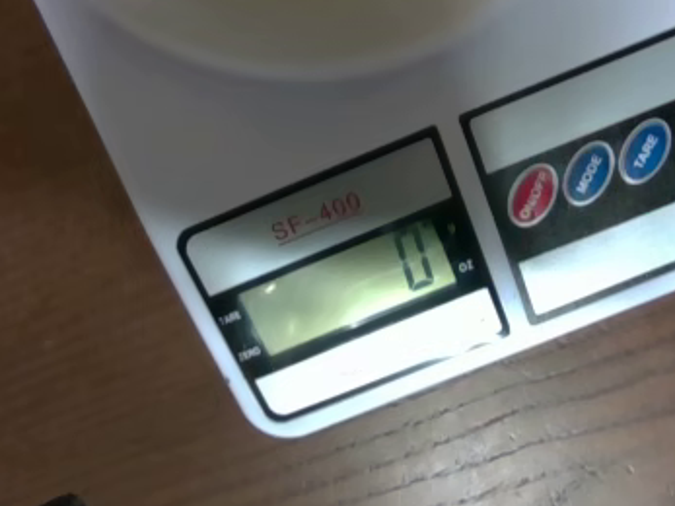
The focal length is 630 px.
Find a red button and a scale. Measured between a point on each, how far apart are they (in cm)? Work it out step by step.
Red button: at (532, 193), depth ≈ 15.3 cm
Scale: at (415, 207), depth ≈ 15.3 cm
Difference across the image ≈ 2.9 cm
Depth difference = 15.3 - 15.3 = 0.0 cm
Straight-line distance = sqrt(difference across the image^2 + depth difference^2) = sqrt(2.9^2 + 0.0^2) = 2.9 cm
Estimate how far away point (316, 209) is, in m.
0.151
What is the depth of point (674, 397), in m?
0.186
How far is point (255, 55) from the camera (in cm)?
13.6
